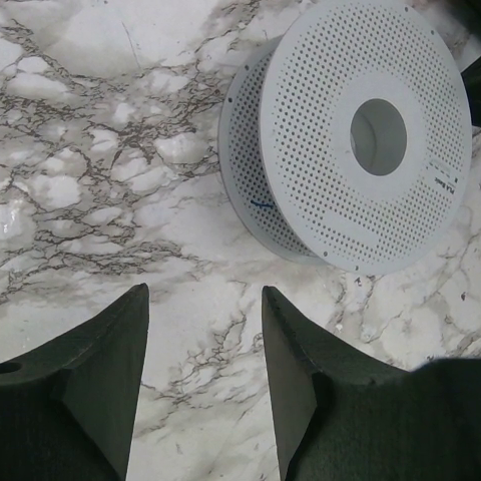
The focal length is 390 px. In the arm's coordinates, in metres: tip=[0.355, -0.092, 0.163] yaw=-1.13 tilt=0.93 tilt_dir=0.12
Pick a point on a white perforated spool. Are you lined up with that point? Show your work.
White perforated spool: pixel (352, 52)
Where the gripper would land if lowered vertically: (133, 268)
Offset right in the picture ≈ 0.133 m
Offset up in the picture ≈ 0.148 m
Picture right, in the arm's axes = (cos(yaw), sin(yaw)) = (cos(-1.13), sin(-1.13)) = (0.427, -0.904)
Picture up, in the arm's axes = (-sin(yaw), cos(yaw)) = (0.904, 0.427)
Move = offset right * picture right + offset up * picture up = 0.133 * (0.427, -0.904) + 0.148 * (0.904, 0.427) = (0.191, -0.057) m
Target = tip + move = (0.355, -0.092) + (0.191, -0.057) = (0.546, -0.149) m
Length of the move = sqrt(0.191^2 + (-0.057)^2) = 0.199 m
Lined up (within 0.02 m)? 0.199 >= 0.02, so no
